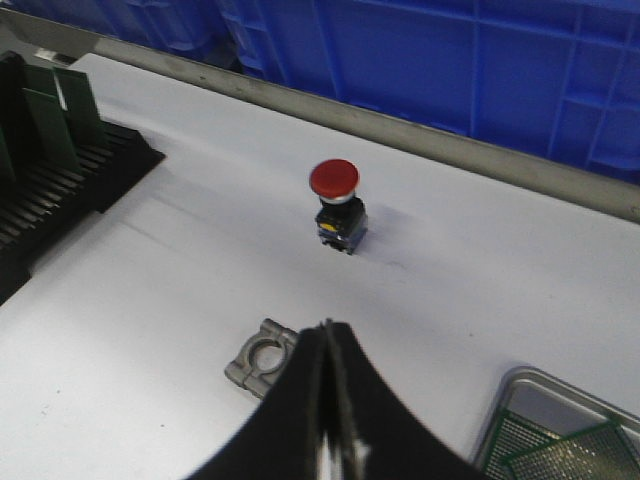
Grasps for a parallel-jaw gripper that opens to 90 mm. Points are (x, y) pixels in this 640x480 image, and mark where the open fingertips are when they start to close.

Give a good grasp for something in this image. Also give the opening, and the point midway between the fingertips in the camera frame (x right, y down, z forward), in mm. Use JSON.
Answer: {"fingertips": [[301, 208], [375, 197]], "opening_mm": 60, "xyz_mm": [17, -20, 396]}

